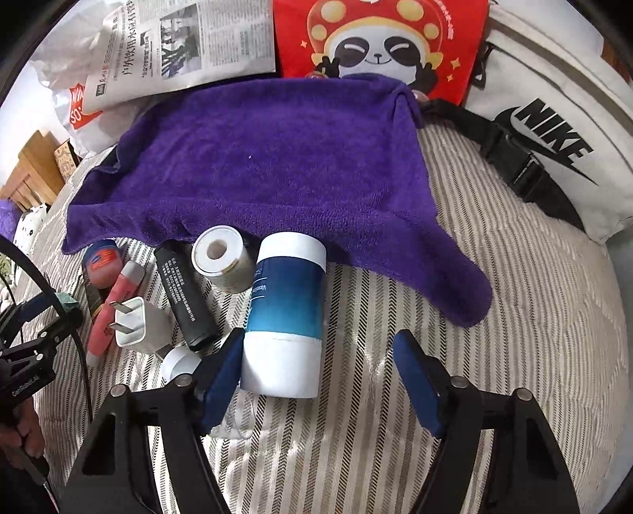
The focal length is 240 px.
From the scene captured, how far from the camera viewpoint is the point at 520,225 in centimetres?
16.1

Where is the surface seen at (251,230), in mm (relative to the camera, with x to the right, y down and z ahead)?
(-38, -20, 128)

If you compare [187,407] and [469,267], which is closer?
[187,407]

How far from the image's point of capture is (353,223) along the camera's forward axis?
0.114m

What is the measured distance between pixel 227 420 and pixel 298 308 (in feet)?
0.253

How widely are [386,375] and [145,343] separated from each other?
133 millimetres

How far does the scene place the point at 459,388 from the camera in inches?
2.62

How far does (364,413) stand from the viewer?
0.353 ft

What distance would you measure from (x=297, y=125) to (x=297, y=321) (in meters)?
0.201

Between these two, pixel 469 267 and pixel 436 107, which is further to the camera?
pixel 436 107

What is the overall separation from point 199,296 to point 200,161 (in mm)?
141

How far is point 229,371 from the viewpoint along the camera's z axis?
85mm

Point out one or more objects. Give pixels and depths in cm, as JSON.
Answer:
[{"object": "white plug", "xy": [138, 322], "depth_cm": 10.5}, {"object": "purple towel", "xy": [257, 166], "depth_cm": 18.6}, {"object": "blue-and-white bottle", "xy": [285, 316], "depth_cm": 10.0}]

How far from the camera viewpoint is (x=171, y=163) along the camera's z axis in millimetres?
200

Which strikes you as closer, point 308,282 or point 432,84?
point 308,282

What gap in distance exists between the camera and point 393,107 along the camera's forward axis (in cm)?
19.7

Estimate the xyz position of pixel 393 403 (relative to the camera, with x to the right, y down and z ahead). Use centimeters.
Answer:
(3.8, 7.1, 10.9)

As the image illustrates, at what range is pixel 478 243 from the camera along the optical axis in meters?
0.152
